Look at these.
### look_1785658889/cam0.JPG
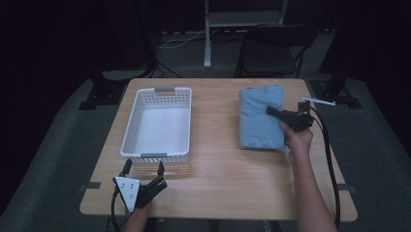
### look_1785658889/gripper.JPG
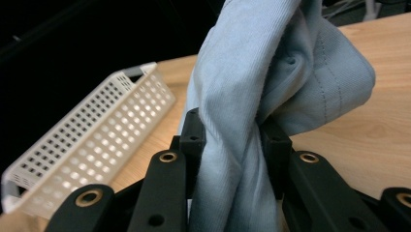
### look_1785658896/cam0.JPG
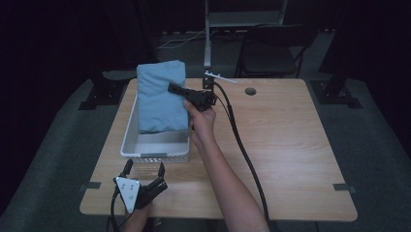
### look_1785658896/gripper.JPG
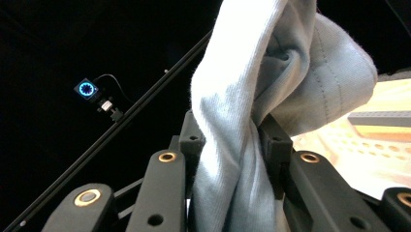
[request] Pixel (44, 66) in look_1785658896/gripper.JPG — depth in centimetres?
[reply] 90.7 cm.
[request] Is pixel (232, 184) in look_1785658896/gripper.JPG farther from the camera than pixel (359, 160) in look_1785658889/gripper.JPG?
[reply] No.
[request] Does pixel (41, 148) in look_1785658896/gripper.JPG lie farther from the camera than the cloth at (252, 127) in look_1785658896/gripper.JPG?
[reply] Yes.
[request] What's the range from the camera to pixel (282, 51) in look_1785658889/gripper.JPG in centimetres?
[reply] 8.4 cm.
